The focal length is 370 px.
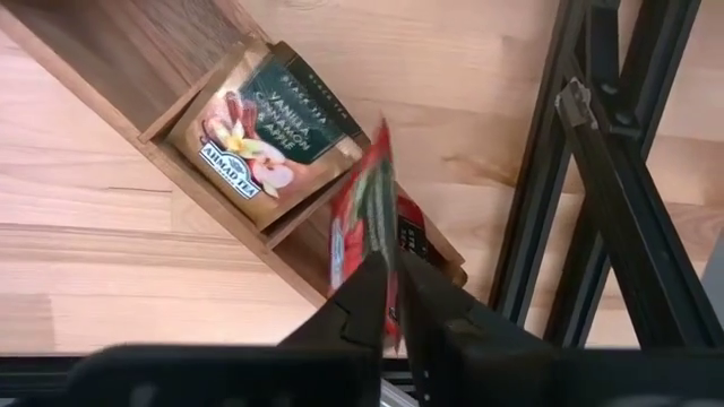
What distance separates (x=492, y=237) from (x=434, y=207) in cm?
5.1

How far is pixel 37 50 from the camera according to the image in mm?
150

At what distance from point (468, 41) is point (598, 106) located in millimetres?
81

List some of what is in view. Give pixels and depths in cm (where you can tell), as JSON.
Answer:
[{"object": "green-and-white packet", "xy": [269, 128], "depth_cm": 15.4}, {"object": "red tea packet", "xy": [364, 215]}]

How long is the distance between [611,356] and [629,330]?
346 millimetres

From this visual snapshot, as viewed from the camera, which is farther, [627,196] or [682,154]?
[682,154]

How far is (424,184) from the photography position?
0.794 ft

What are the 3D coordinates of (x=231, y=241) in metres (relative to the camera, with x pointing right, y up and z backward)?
(-0.083, -0.025, -0.235)

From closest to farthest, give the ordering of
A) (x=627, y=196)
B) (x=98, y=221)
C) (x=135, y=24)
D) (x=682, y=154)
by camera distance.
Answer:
1. (x=627, y=196)
2. (x=135, y=24)
3. (x=98, y=221)
4. (x=682, y=154)

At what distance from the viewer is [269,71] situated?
5.60 inches

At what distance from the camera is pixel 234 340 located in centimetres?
25.7

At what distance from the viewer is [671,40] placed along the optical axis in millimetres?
216

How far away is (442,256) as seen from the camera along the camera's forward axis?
0.196m

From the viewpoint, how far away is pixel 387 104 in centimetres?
22.3

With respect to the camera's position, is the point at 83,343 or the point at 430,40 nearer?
the point at 430,40

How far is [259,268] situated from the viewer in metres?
0.243

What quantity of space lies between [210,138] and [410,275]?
125 mm

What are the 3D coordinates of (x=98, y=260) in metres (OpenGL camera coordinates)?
(-0.163, -0.036, -0.226)
